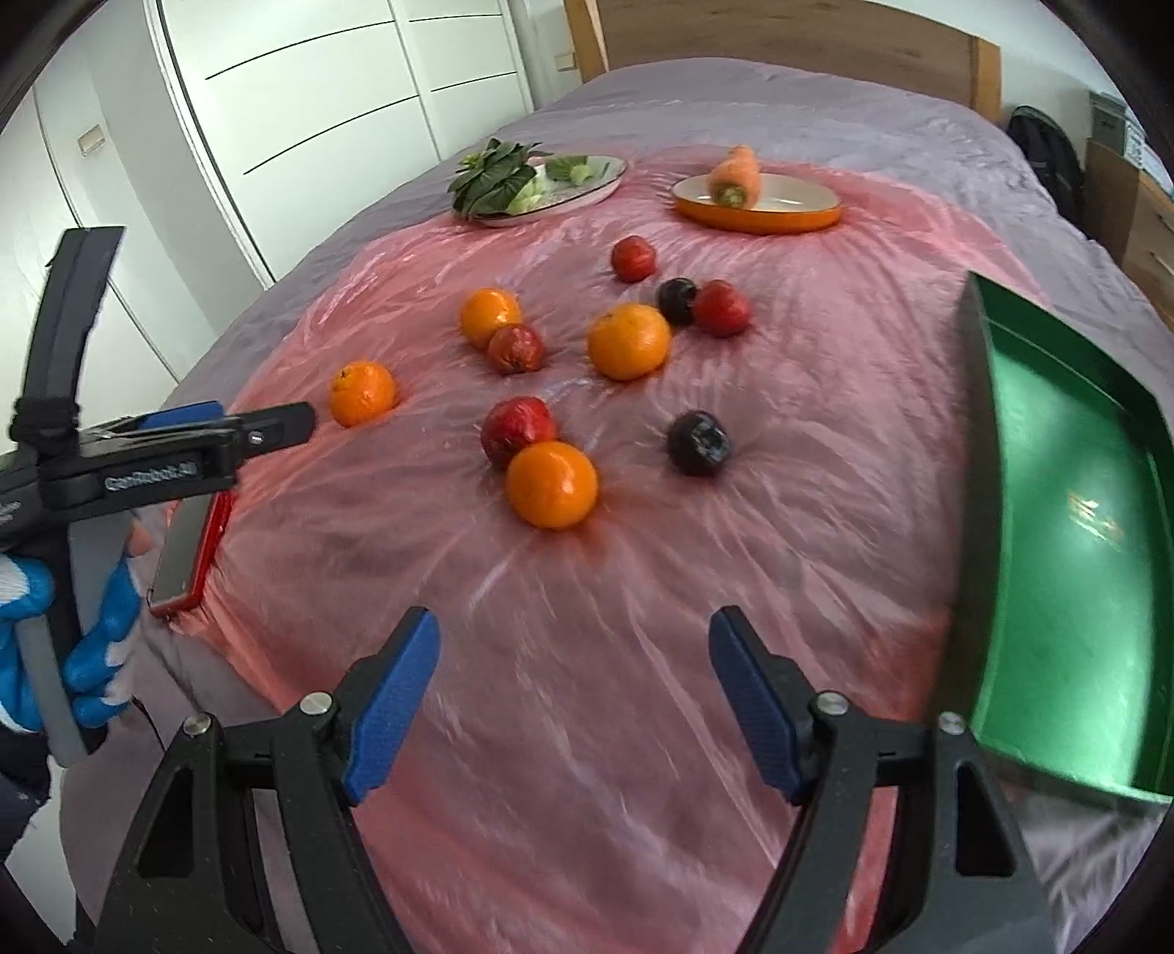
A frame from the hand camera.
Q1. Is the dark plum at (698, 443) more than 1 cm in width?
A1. Yes.

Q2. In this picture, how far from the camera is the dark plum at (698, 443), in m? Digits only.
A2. 0.179

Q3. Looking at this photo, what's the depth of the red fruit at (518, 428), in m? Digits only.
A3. 0.201

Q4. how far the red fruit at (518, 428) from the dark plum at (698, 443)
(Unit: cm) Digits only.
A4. 7.9

